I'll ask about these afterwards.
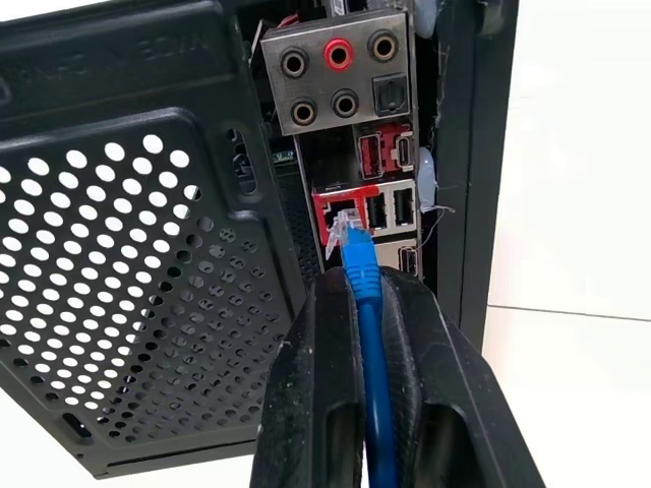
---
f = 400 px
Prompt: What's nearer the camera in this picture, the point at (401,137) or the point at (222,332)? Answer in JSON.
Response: {"answer": "point at (401,137)"}

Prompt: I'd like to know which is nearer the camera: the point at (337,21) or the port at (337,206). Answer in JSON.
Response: {"answer": "point at (337,21)"}

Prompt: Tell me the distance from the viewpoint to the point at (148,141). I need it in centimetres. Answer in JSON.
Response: {"answer_cm": 10.2}

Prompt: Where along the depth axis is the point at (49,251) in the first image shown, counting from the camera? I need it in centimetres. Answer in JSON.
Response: {"answer_cm": 11.8}

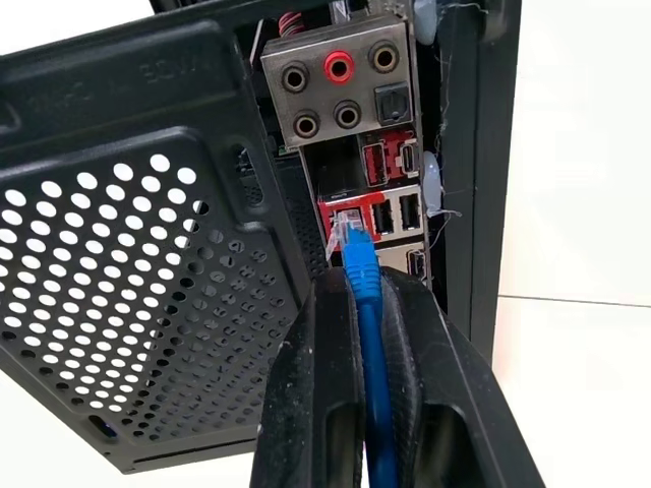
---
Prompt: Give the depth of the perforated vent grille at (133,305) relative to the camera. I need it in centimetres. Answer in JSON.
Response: {"answer_cm": 13.3}

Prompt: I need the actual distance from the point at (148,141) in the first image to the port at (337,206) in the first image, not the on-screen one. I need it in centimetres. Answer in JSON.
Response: {"answer_cm": 5.4}

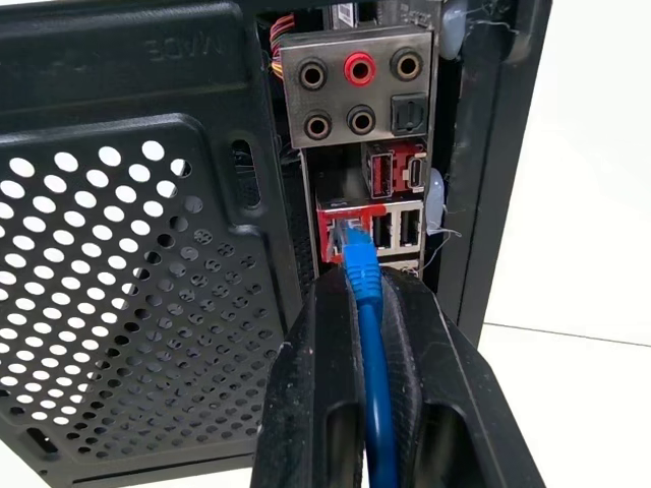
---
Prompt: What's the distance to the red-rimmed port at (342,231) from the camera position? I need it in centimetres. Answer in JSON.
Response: {"answer_cm": 11.2}

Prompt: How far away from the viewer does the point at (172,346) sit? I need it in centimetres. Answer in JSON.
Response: {"answer_cm": 13.7}

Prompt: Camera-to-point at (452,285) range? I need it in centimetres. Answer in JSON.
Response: {"answer_cm": 13.2}

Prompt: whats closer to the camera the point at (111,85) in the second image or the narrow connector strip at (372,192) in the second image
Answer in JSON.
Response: {"answer": "point at (111,85) in the second image"}

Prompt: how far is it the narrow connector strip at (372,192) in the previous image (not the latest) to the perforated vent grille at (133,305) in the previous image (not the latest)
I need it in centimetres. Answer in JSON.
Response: {"answer_cm": 8.7}

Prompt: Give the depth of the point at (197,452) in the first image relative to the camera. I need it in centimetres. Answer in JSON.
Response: {"answer_cm": 18.7}

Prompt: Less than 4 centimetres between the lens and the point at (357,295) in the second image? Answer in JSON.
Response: {"answer": false}

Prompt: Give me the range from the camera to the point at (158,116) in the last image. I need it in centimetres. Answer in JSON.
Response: {"answer_cm": 9.3}

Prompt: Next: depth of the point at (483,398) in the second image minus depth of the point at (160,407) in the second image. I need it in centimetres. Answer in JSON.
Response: {"answer_cm": -10.8}

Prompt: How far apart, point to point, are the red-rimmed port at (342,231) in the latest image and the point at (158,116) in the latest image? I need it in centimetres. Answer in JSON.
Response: {"answer_cm": 5.5}

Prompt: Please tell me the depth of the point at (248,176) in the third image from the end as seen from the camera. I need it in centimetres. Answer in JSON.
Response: {"answer_cm": 11.2}

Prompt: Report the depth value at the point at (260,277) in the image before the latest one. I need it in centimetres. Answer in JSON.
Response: {"answer_cm": 13.2}

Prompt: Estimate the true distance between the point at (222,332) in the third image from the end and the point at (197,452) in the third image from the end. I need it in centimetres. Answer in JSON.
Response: {"answer_cm": 8.1}

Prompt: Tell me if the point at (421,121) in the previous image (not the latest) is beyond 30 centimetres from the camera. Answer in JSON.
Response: {"answer": false}

